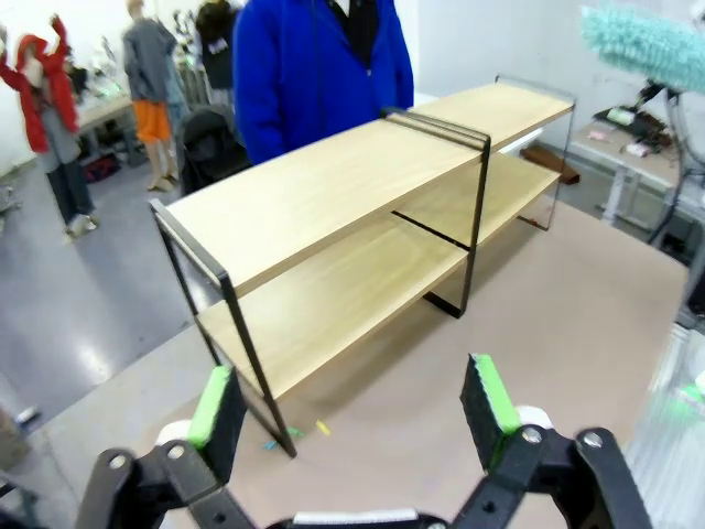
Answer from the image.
Pixel column 302, row 61 and the shelves located at column 332, row 187 are 17 inches apart.
The photo places the shelves located at column 332, row 187 at a depth of 18 inches.
The scene depth at pixel column 302, row 61 is 29 inches.
Of the two, pixel column 137, row 248 and pixel column 639, row 322, the one nearest the camera is pixel column 639, row 322.
